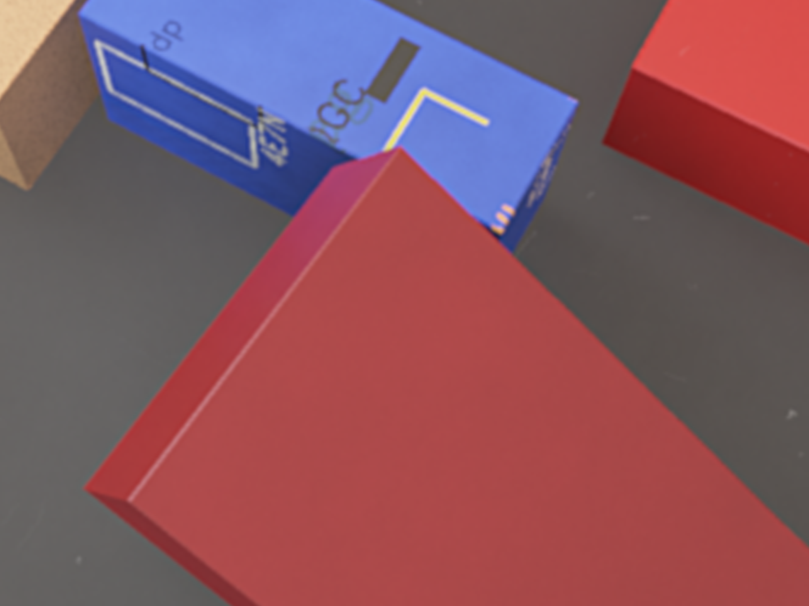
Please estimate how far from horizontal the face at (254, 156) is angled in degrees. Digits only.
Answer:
90
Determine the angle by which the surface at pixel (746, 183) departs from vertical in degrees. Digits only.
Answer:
0
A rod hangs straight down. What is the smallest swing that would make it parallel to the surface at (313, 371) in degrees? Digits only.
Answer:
60
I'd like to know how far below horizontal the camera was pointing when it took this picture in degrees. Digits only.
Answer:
68
